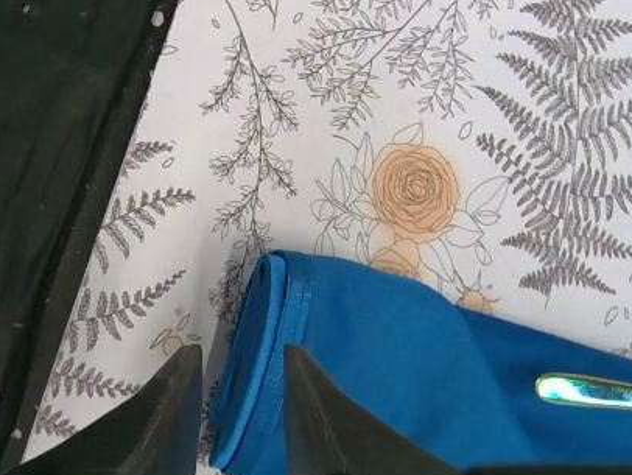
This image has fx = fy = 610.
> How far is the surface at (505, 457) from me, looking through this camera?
about 23.1cm
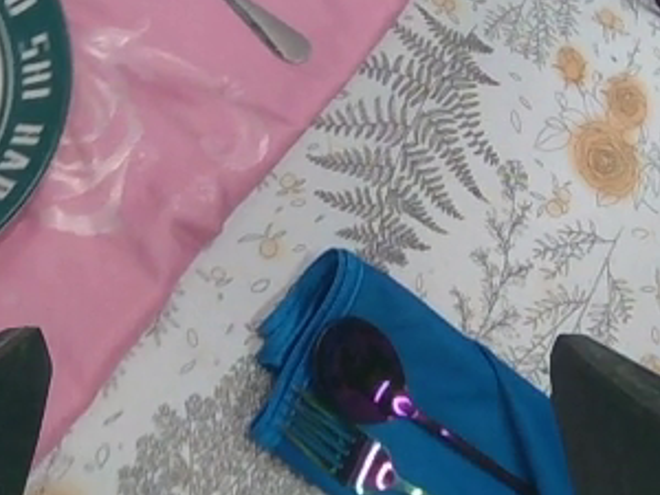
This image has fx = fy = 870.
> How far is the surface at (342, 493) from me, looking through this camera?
about 35.9cm
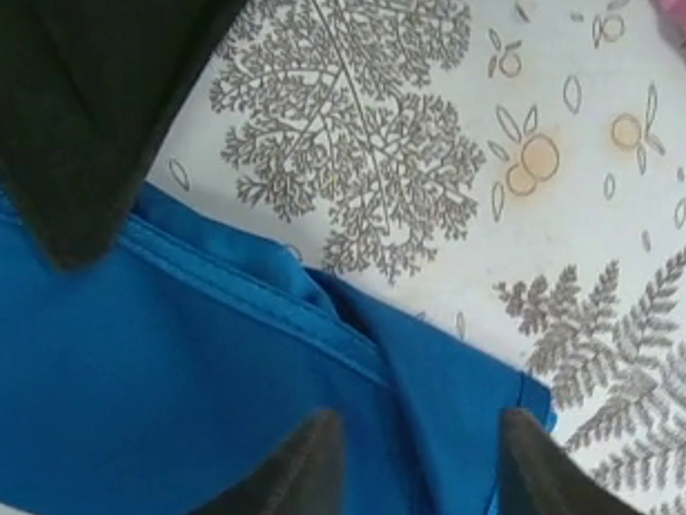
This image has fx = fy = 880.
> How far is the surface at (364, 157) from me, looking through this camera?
about 22.0cm
